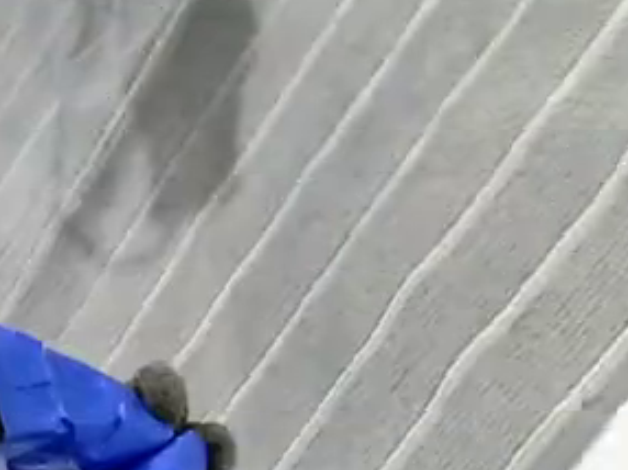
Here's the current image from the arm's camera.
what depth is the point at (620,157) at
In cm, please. 22.6
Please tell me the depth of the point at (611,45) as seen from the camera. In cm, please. 23.5
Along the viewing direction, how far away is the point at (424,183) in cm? 25.4
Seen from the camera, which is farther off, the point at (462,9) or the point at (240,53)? point at (240,53)
